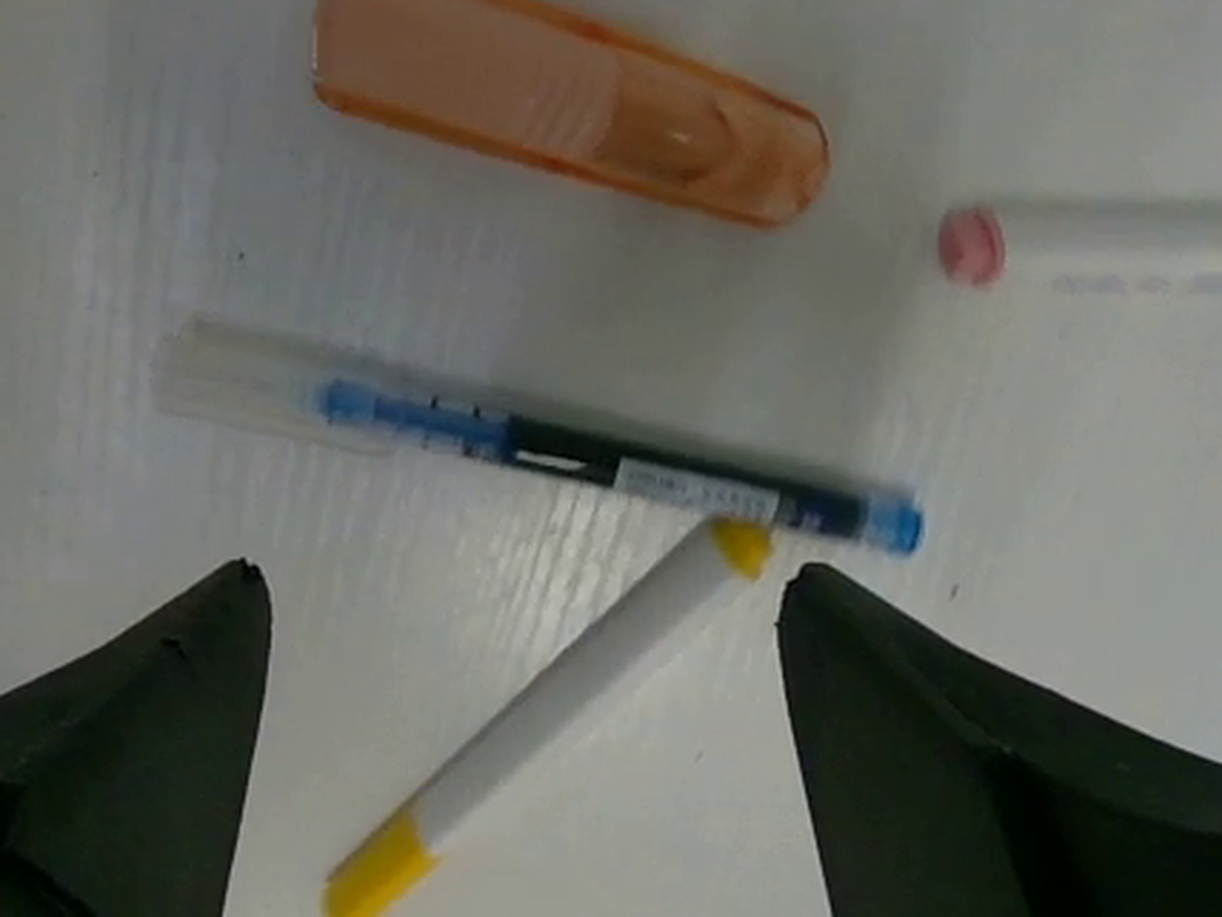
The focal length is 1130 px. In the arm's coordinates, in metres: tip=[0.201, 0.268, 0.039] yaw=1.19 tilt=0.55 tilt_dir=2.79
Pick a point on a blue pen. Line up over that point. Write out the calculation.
Blue pen: at (552, 449)
Going straight down, the gripper lands at: (530, 461)
Offset right in the image ~ 0.004 m
Offset up in the image ~ 0.003 m
Image right, in the arm's axes = (cos(yaw), sin(yaw)) = (cos(1.19), sin(1.19)) = (0.372, 0.928)
Image up, in the arm's axes = (-sin(yaw), cos(yaw)) = (-0.928, 0.372)
Move = offset right * image right + offset up * image up = 0.004 * (0.372, 0.928) + 0.003 * (-0.928, 0.372) = (-0.001, 0.005) m
New position = tip + move = (0.201, 0.268) + (-0.001, 0.005) = (0.200, 0.273) m
Distance to move = sqrt((-0.001)**2 + 0.005**2) = 0.005 m
Lined up before the move (within 0.02 m)? 0.005 < 0.02, so yes
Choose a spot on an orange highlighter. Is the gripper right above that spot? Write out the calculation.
Orange highlighter: at (566, 92)
Going straight down, the gripper lands at: (530, 461)
Offset right in the image ~ 0.007 m
Offset up in the image ~ 0.064 m
Image right, in the arm's axes = (cos(yaw), sin(yaw)) = (cos(1.19), sin(1.19)) = (0.372, 0.928)
Image up, in the arm's axes = (-sin(yaw), cos(yaw)) = (-0.928, 0.372)
Move = offset right * image right + offset up * image up = 0.007 * (0.372, 0.928) + 0.064 * (-0.928, 0.372) = (-0.057, 0.030) m
New position = tip + move = (0.201, 0.268) + (-0.057, 0.030) = (0.144, 0.298) m
Distance to move = sqrt((-0.057)**2 + 0.030**2) = 0.064 m
Lined up (within 0.02 m)? 0.064 >= 0.02, so no
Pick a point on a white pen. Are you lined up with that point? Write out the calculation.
White pen: at (538, 729)
Going straight down, the gripper lands at: (530, 461)
Offset right in the image ~ 0.002 m
Offset up in the image ~ -0.055 m
Image right, in the arm's axes = (cos(yaw), sin(yaw)) = (cos(1.19), sin(1.19)) = (0.372, 0.928)
Image up, in the arm's axes = (-sin(yaw), cos(yaw)) = (-0.928, 0.372)
Move = offset right * image right + offset up * image up = 0.002 * (0.372, 0.928) + (-0.055) * (-0.928, 0.372) = (0.052, -0.019) m
New position = tip + move = (0.201, 0.268) + (0.052, -0.019) = (0.253, 0.249) m
Distance to move = sqrt(0.052**2 + (-0.019)**2) = 0.055 m
Lined up (within 0.02 m)? 0.055 >= 0.02, so no
